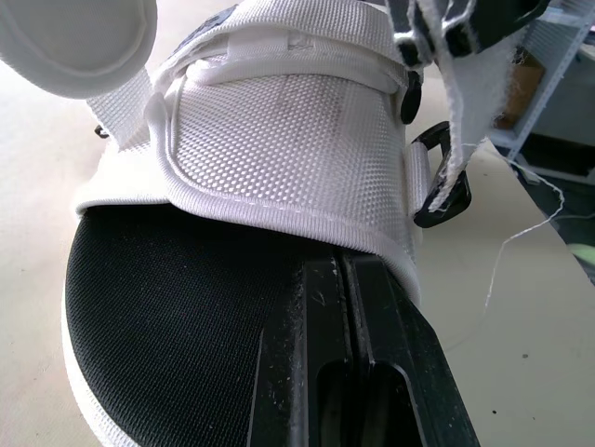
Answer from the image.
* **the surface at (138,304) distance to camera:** 3.6 inches.
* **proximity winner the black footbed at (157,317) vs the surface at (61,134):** The black footbed at (157,317).
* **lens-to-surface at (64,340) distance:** 3.8 inches.
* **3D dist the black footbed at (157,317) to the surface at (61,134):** 6.0 inches.
